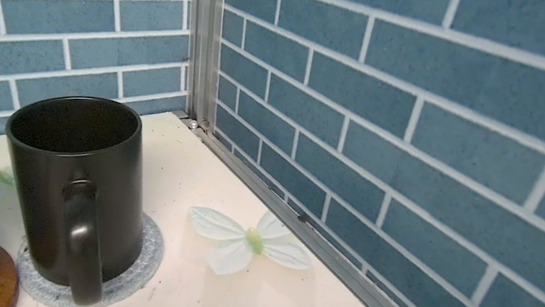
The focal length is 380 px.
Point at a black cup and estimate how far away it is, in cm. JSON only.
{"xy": [73, 138], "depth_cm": 28.5}
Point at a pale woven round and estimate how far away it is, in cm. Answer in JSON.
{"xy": [51, 293], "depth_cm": 25.7}
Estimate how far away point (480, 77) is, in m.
0.252
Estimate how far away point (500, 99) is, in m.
0.244
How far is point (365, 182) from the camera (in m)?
0.356
